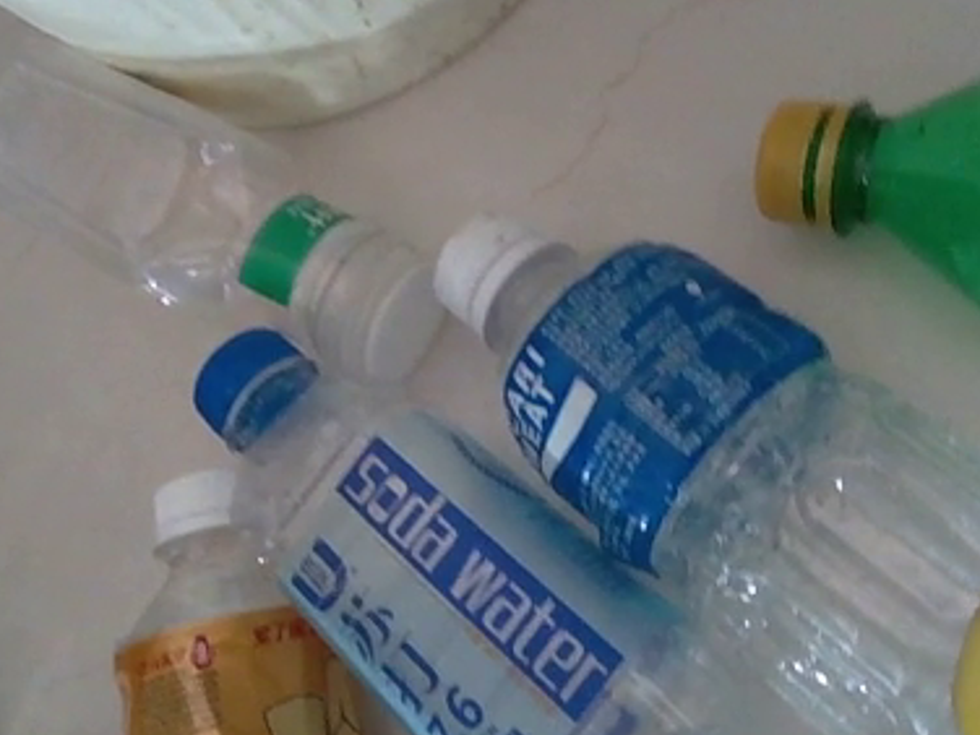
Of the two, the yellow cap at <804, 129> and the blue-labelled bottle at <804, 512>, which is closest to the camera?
the blue-labelled bottle
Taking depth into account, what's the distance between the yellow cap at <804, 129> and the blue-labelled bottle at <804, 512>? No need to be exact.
about 0.09 meters
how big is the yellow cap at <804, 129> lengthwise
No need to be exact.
about 0.03 meters
